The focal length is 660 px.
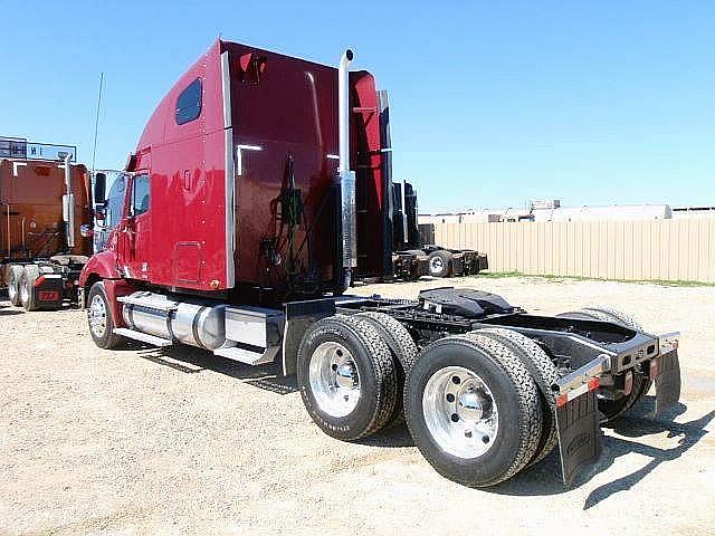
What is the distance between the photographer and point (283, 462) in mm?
4984

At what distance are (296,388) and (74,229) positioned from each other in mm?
11156

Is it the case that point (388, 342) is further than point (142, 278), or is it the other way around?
point (142, 278)

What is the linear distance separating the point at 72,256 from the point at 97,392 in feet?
31.3

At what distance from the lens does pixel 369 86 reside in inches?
310

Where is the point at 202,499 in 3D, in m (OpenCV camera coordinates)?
(-1.01, 1.51, 4.32)

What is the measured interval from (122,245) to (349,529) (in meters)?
6.54

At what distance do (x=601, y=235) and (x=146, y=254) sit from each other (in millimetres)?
21753

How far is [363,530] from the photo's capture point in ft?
12.6

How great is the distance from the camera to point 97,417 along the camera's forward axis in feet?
20.5

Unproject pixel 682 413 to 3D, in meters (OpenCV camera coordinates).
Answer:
(2.98, 1.34, 6.08)

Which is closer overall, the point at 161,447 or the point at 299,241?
the point at 161,447

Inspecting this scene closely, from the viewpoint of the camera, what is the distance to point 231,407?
6.55m

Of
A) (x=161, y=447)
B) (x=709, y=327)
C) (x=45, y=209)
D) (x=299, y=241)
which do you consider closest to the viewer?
(x=161, y=447)

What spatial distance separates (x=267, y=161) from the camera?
730 centimetres

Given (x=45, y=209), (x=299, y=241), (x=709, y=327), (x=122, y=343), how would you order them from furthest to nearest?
(x=45, y=209) > (x=709, y=327) > (x=122, y=343) > (x=299, y=241)

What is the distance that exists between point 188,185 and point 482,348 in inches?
173

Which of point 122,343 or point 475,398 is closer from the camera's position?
point 475,398

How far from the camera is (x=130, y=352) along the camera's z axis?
31.1 ft

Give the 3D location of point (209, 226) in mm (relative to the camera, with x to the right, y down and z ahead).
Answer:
(-1591, -450, 7105)

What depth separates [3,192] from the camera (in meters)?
15.5

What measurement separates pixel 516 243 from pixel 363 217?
2209 cm

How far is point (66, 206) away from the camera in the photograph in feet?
47.0
